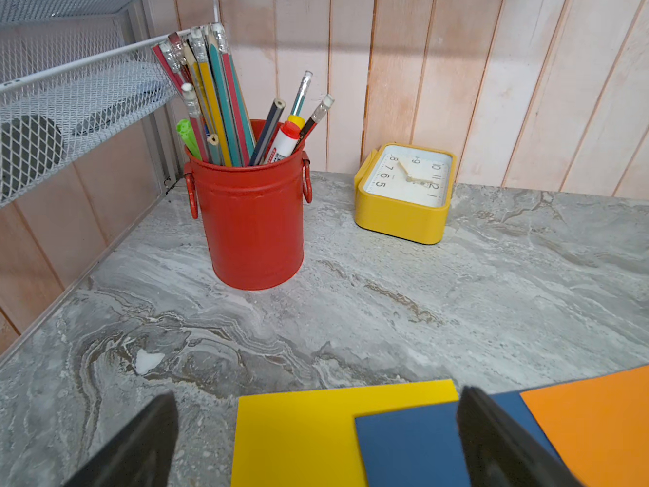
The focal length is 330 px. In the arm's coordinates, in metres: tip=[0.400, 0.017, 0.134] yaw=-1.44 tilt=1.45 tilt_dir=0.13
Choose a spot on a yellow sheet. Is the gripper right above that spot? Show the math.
Yellow sheet: at (295, 457)
Where the gripper would land: below the image
Gap right in the image ≈ -0.014 m
Gap up in the image ≈ 0.035 m
Image right, in the arm's axes = (cos(yaw), sin(yaw)) = (cos(-1.44), sin(-1.44)) = (0.130, -0.991)
Image up, in the arm's axes = (-sin(yaw), cos(yaw)) = (0.991, 0.130)
Move = gap right * image right + gap up * image up = -0.014 * (0.130, -0.991) + 0.035 * (0.991, 0.130) = (0.033, 0.018) m
Goal = tip + move = (0.400, 0.017) + (0.033, 0.018) = (0.433, 0.035) m
Distance to move = sqrt(0.033^2 + 0.018^2) = 0.038 m
Lined up (within 0.02 m)? 0.038 >= 0.02, so no
